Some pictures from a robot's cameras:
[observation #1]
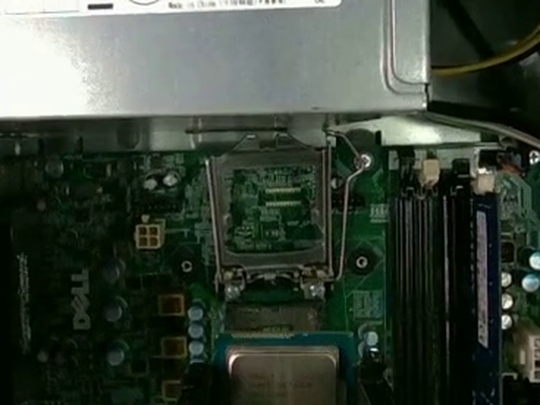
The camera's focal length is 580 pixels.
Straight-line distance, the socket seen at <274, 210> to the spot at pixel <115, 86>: 150 millimeters.
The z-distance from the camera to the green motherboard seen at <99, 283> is 251 millimeters.
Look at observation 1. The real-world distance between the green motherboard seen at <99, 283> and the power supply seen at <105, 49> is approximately 166 millimeters.
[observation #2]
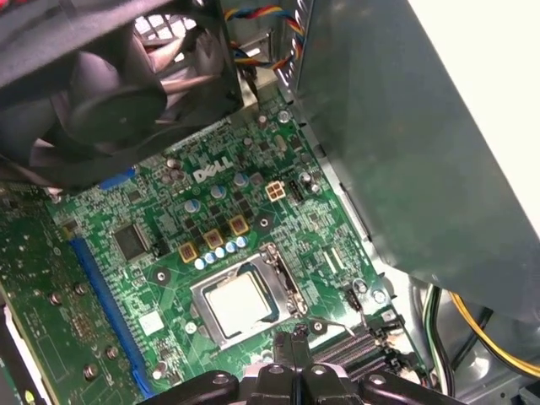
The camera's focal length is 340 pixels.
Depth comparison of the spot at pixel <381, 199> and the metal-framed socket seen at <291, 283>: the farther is the metal-framed socket seen at <291, 283>.
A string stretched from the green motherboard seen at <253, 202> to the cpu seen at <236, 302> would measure 64 millimeters.
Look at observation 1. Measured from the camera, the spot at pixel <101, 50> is 104 millimeters away.
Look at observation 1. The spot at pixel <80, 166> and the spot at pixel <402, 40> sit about 178 millimeters from each other.
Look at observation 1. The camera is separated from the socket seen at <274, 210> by 249 millimeters.
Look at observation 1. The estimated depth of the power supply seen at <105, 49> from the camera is 104 millimeters.
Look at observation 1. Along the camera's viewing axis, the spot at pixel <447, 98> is 254 millimeters out.
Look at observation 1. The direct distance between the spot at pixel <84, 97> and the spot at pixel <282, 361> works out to 87 millimeters.
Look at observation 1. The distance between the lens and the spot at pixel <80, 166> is 247 millimeters.
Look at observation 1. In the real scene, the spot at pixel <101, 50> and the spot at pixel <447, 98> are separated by 185 millimeters, point to point.
